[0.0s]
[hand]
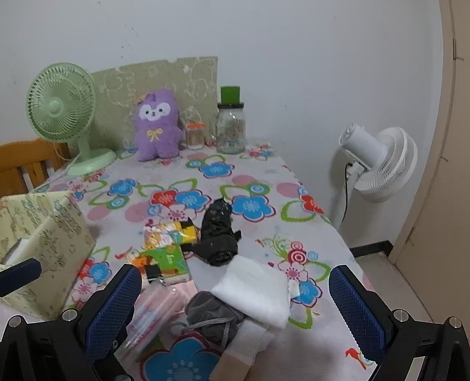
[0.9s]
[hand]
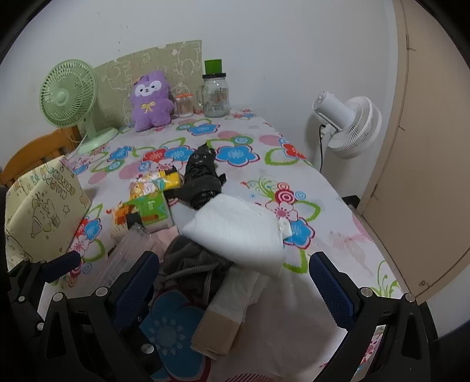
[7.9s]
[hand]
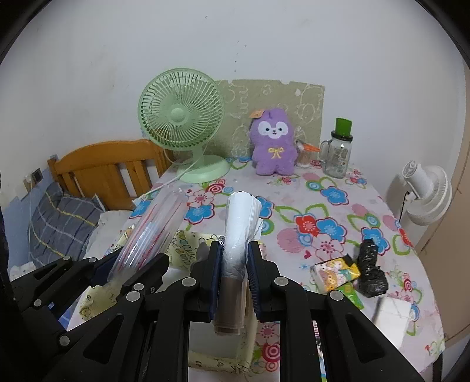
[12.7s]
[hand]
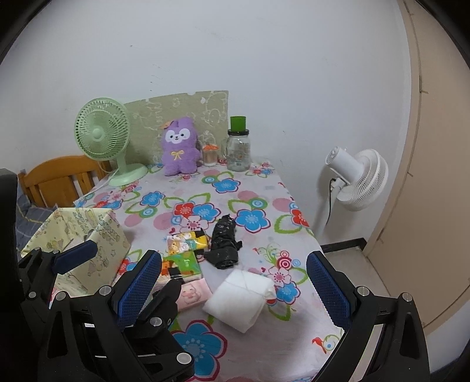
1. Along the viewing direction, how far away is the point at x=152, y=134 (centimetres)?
65.1 cm
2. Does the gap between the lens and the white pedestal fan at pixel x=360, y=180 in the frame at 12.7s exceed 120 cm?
No
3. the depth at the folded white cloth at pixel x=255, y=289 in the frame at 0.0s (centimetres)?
17.3 cm
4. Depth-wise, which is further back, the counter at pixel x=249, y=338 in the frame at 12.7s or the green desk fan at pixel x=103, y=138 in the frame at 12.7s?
The green desk fan
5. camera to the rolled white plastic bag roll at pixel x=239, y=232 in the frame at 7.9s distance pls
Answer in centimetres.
11.1 cm
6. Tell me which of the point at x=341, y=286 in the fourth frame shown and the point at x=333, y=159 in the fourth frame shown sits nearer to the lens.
The point at x=341, y=286 in the fourth frame shown
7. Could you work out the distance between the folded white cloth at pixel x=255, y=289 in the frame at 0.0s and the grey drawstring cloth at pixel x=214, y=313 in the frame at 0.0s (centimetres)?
4.6 cm
